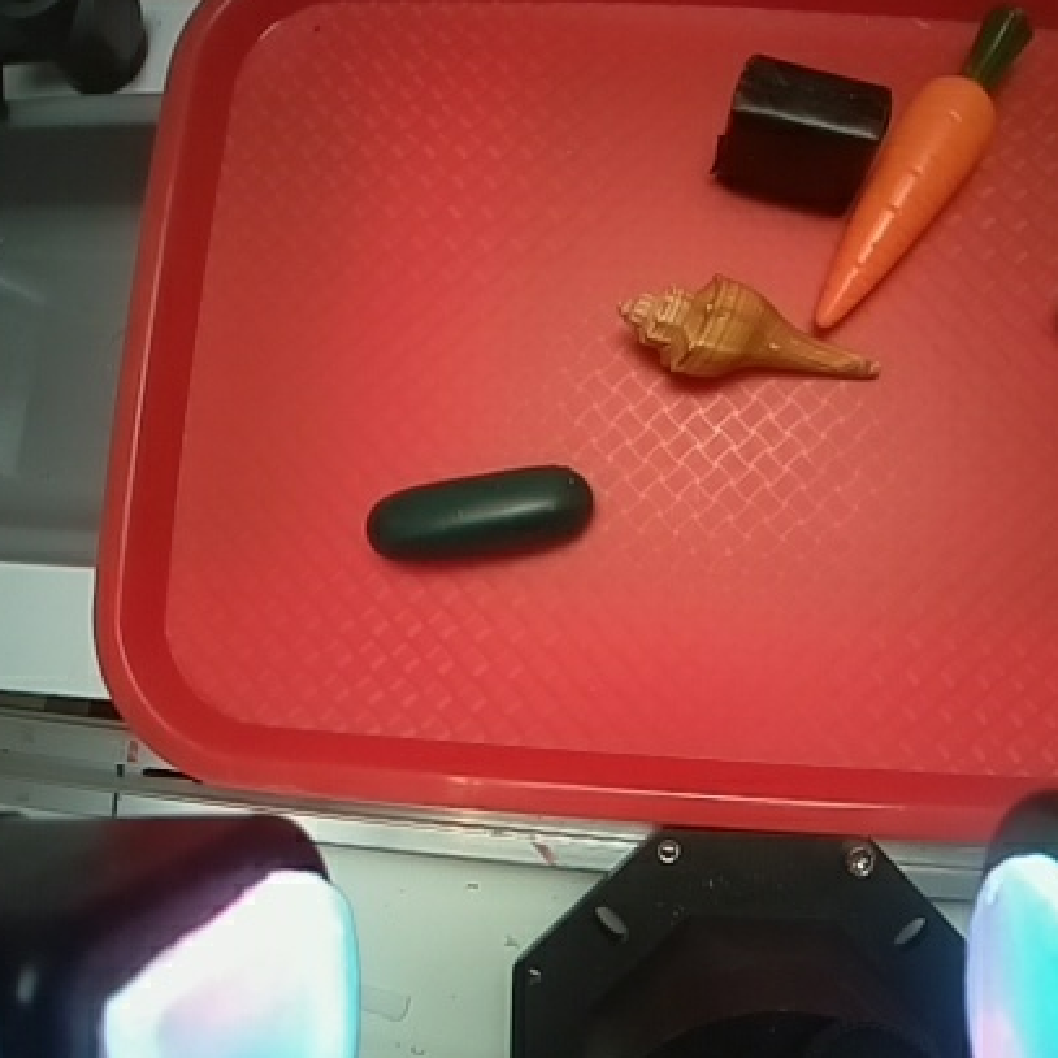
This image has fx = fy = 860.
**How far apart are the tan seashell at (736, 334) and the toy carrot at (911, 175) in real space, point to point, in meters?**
0.081 m

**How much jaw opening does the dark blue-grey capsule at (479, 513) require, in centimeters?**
I'd put it at 2.7 cm.

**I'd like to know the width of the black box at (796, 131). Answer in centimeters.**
The black box at (796, 131): about 4.7 cm.

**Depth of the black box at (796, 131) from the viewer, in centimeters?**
The black box at (796, 131) sits about 26.5 cm away.

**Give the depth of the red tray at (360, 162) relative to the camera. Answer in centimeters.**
The depth is 30.9 cm.

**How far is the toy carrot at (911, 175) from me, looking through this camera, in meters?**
0.283 m from the camera.

